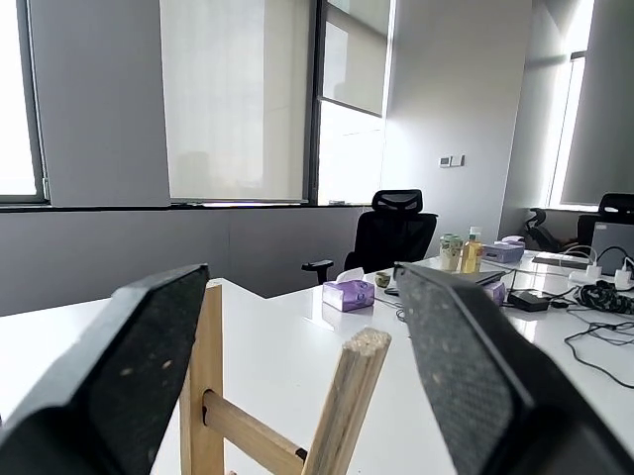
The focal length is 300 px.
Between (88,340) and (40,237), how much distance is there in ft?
4.835

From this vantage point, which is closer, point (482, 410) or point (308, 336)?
point (482, 410)

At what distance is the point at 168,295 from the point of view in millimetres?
79

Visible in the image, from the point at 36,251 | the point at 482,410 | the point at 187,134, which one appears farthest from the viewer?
the point at 187,134

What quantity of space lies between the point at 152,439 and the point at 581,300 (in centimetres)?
113.8

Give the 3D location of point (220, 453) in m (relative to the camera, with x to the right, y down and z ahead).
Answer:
(-0.077, 0.174, 0.263)

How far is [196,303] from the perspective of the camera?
0.094m

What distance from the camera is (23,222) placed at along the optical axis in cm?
111.6

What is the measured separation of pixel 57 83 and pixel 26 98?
151 mm

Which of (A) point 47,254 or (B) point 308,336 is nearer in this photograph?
(B) point 308,336

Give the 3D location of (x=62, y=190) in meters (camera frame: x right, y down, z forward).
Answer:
(-0.997, -0.260, 1.222)

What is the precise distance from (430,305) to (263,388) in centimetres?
46.1

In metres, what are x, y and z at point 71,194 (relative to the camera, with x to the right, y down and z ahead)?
(-0.974, -0.248, 1.241)

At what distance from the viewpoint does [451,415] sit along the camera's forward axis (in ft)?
0.233

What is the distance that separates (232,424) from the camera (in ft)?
0.724

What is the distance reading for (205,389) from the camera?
24.8cm

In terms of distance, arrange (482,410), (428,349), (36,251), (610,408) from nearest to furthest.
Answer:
(482,410) < (428,349) < (610,408) < (36,251)

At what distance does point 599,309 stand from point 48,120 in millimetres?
1977

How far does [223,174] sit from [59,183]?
0.768 meters

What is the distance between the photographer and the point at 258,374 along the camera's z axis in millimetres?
517

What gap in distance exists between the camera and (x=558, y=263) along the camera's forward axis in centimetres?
132.8

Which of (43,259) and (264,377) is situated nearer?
(264,377)

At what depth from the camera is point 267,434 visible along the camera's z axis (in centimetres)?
20.6
